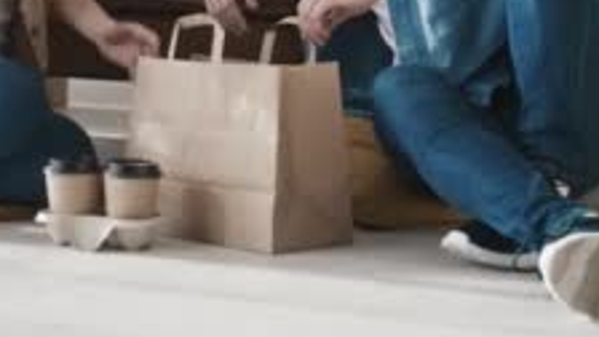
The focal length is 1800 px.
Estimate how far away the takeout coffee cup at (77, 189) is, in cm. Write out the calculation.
Opposite edges: (74, 156), (74, 216)
Actual size ≈ 8.6 cm
Size in the image = 216 - 156 = 60 px
Depth = focal length * actual size / size in the image = 1800 * 8.6 / 60 = 258.0 cm
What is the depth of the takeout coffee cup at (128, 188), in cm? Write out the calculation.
Opposite edges: (132, 157), (132, 220)
Actual size ≈ 9.0 cm
Size in the image = 220 - 157 = 63 px
Depth = focal length * actual size / size in the image = 1800 * 9.0 / 63 = 257.1 cm
